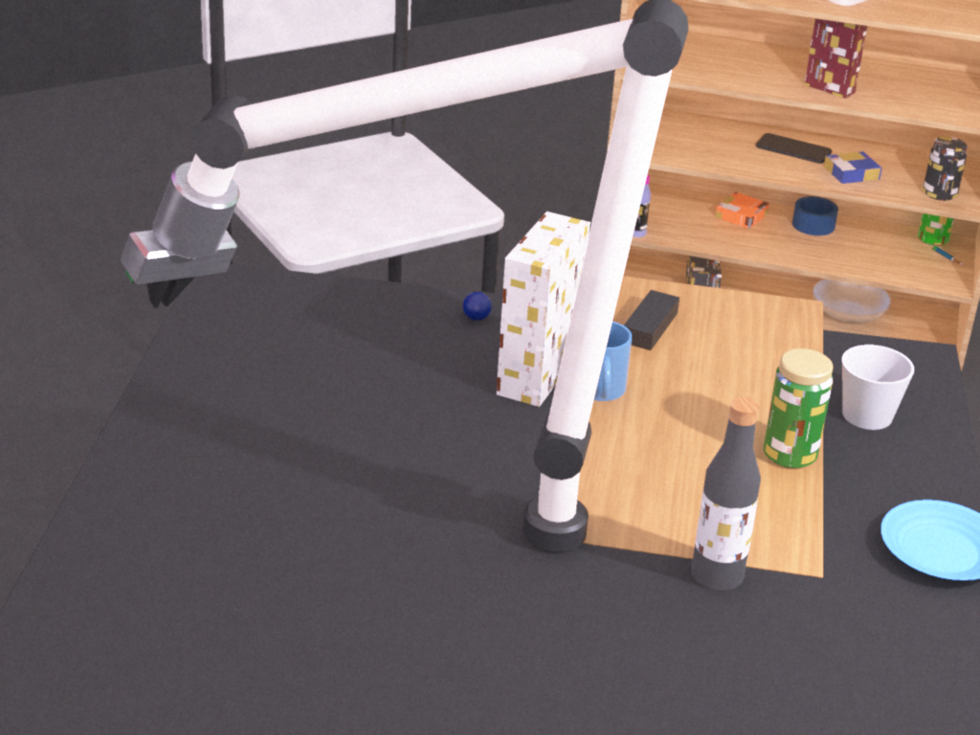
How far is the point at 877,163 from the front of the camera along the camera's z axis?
3611mm

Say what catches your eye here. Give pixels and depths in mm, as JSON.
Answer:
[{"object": "box", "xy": [539, 306], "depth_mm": 2120}, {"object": "ball", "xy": [477, 305], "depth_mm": 2344}]

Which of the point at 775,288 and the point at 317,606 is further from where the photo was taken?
the point at 775,288

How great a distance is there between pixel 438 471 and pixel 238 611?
1.114 feet

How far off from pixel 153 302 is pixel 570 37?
1.893 feet

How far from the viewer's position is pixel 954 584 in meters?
1.943

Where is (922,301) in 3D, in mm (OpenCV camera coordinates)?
(979, -149, 3871)

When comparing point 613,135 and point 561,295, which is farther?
point 561,295

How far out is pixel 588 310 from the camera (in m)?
1.786

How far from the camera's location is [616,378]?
220.3cm

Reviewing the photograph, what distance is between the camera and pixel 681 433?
7.103 feet

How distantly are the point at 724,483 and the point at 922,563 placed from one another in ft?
0.965

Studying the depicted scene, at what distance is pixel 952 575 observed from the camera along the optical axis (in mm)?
1934

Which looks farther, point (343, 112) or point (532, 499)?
point (532, 499)

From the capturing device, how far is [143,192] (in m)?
4.148

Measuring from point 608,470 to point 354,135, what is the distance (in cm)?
254.8

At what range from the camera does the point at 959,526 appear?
202.0 centimetres

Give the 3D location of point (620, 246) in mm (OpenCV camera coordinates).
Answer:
(133, -123, 1743)
